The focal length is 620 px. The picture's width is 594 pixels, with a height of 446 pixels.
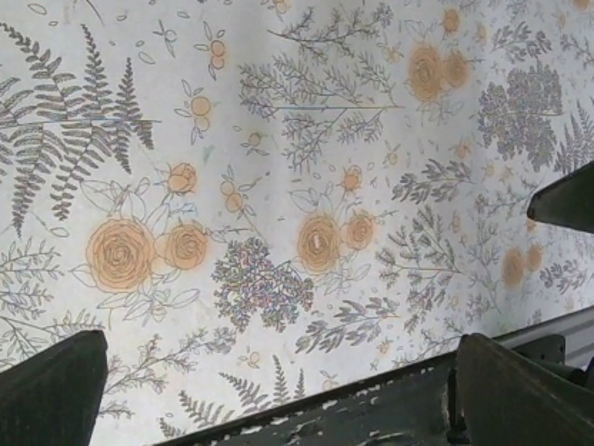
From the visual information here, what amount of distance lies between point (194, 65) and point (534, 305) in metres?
0.447

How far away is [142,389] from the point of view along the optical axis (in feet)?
1.132

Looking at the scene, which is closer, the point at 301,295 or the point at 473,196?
the point at 301,295

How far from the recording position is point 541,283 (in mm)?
640

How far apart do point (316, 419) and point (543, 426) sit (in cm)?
35.5

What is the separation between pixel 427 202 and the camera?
507 mm

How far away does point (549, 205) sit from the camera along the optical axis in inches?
11.59

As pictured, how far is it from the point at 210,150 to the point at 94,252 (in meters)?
0.093

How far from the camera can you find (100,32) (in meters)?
0.323

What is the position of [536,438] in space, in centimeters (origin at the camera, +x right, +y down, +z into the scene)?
(4.0, 3.6, 10.1)

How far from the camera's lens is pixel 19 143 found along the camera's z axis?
0.299 metres

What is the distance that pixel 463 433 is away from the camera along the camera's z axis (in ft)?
1.718

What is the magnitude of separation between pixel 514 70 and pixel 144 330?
427mm

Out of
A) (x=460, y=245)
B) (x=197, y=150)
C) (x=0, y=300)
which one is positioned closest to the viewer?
(x=0, y=300)

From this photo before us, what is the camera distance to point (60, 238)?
0.313 meters

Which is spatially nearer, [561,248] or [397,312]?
[397,312]

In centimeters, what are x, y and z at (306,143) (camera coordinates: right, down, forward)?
(0.6, -5.3, 41.9)

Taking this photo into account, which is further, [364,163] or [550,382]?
[364,163]

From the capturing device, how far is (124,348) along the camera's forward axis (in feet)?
1.106

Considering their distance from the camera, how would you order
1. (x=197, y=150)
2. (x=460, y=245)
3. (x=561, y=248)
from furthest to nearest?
(x=561, y=248) → (x=460, y=245) → (x=197, y=150)

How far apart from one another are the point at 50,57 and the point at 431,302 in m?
0.349

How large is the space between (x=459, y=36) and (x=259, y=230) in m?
0.260

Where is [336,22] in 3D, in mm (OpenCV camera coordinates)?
(27, -137, 432)
